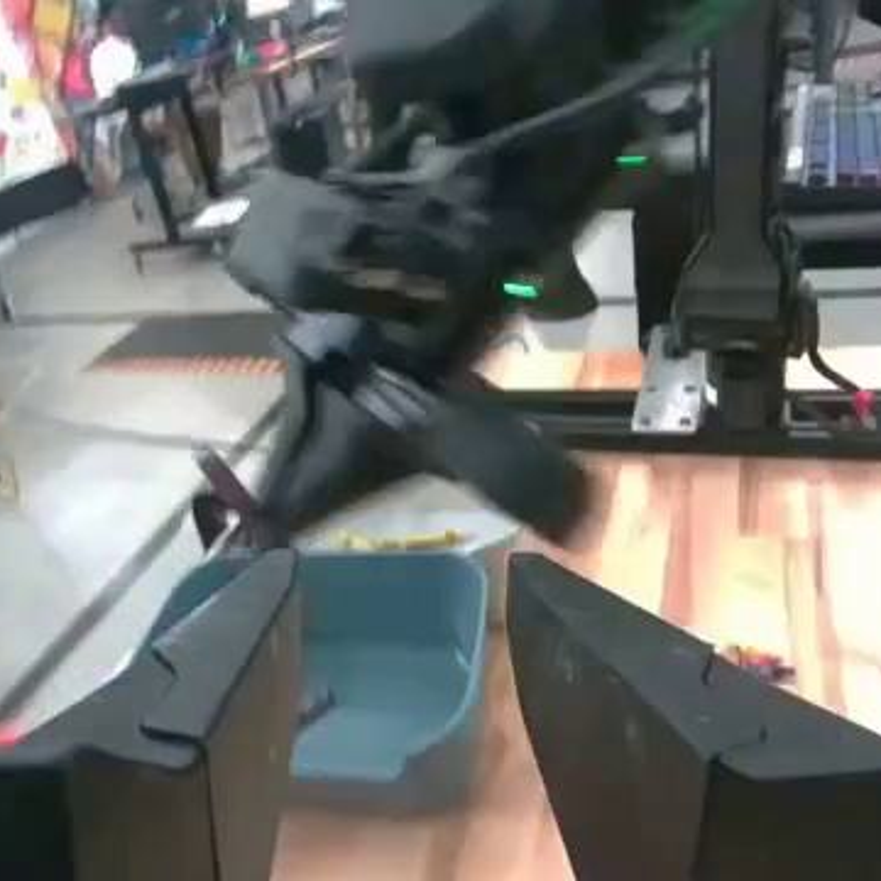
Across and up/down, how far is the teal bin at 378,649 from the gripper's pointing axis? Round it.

right: 2 cm; down: 25 cm

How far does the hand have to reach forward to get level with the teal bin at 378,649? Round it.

35 cm

